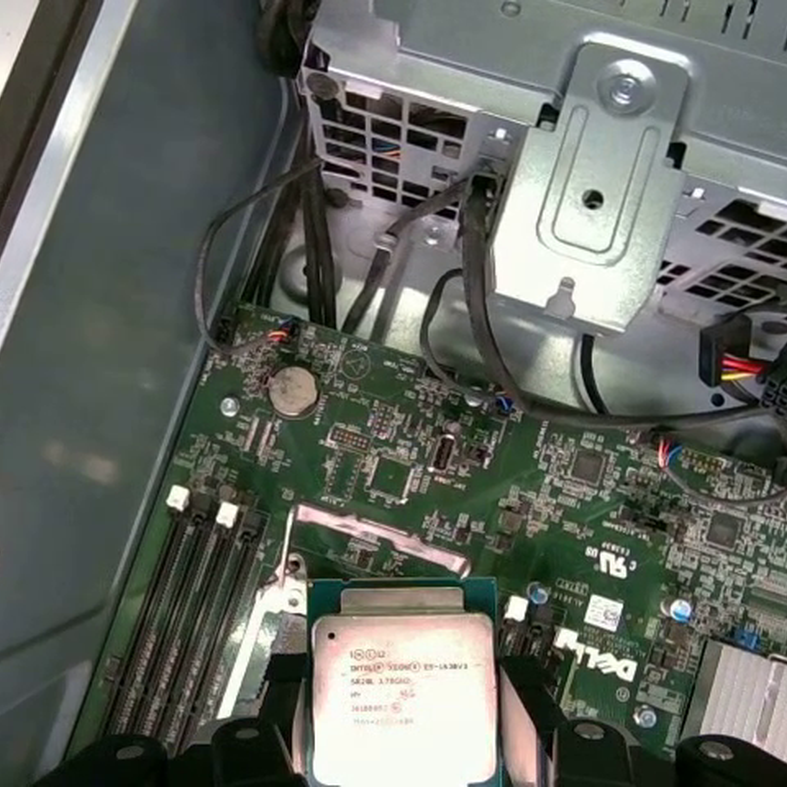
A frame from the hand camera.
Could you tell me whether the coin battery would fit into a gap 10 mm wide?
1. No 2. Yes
1.

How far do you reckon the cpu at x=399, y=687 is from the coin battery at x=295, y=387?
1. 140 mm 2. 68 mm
1.

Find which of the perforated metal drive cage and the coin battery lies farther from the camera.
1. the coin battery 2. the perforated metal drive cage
1.

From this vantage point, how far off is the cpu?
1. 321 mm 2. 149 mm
2.

